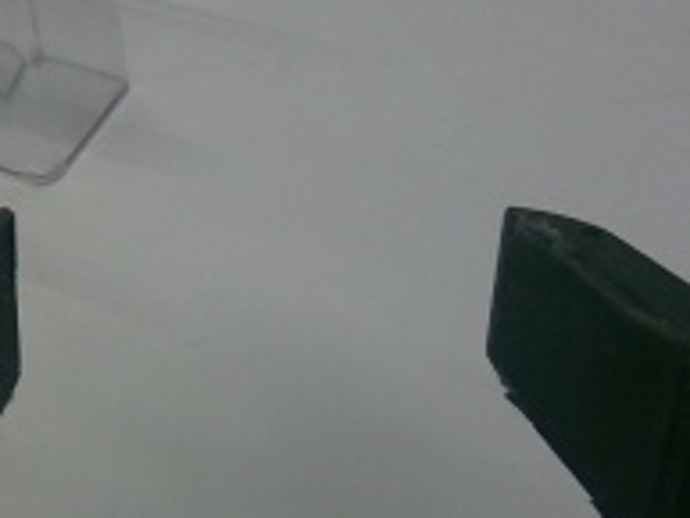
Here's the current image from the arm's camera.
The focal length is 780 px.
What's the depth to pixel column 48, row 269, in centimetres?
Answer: I'd say 22.8 centimetres.
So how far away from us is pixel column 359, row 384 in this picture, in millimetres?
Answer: It's about 217 millimetres away.
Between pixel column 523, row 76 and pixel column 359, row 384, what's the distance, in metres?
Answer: roughly 0.143 metres
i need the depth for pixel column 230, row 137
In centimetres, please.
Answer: It's 26.8 centimetres away.
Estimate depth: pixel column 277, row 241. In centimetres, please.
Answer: The depth is 24.3 centimetres.
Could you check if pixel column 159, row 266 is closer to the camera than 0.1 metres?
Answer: no
